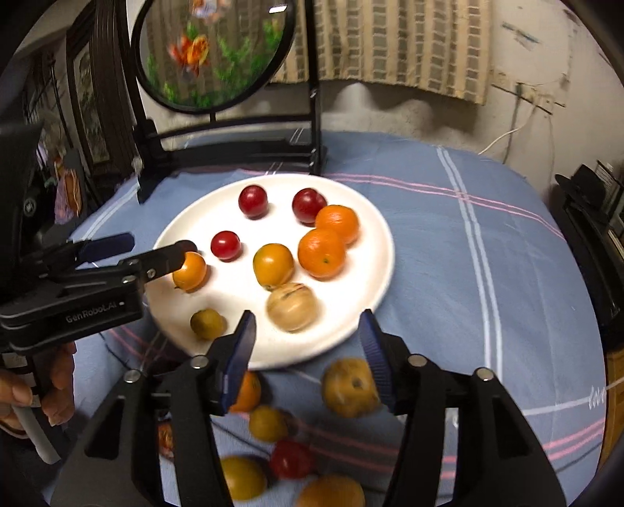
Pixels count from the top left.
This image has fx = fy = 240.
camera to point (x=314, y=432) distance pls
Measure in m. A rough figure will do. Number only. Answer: 0.14
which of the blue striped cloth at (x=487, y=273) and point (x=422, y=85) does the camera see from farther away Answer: point (x=422, y=85)
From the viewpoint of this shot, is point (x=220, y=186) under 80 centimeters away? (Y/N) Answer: Y
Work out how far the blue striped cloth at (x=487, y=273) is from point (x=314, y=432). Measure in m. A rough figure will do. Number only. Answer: 0.23
